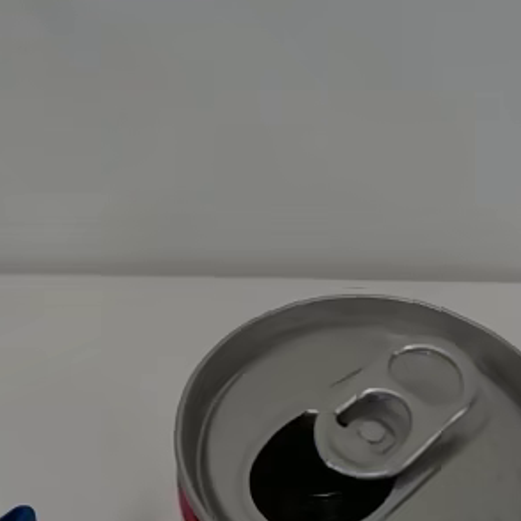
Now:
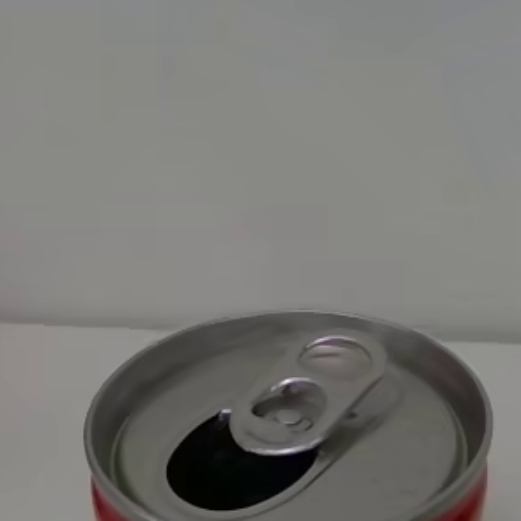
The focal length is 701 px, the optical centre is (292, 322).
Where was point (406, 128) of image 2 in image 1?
[297, 47]
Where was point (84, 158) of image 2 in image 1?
out of view
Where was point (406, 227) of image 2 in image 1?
[303, 160]
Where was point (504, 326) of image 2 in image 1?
[411, 267]
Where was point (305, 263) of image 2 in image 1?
[195, 201]
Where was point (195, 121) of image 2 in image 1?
[57, 38]
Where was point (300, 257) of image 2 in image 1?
[188, 195]
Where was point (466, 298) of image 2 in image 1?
[371, 237]
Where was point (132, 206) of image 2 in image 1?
out of view
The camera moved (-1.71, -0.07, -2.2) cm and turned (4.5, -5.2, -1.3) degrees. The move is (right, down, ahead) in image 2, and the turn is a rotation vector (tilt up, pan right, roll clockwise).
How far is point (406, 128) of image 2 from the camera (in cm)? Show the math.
Match in image 1: (297, 47)
Lens distortion: small
With the camera's turn undone = (297, 47) rotated by (-4.5, 5.2, 1.3) degrees = (365, 108)
Parallax in x = 365 − 406 = -41 px
Pixels from centre = 365 − 292 = 73 px
Depth = (focal length × move right − pixels from centre × move ahead) ÷ parallax = (701 × (-1.71) − 73 × (-2.2)) ÷ (-41) = (-1198.71 − (-160.6)) ÷ (-41) = -1038.11 ÷ (-41) = 25.3 cm
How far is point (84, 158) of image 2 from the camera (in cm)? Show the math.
Match in image 1: out of view, so can't triangulate
Depth ≈ 27.0 cm
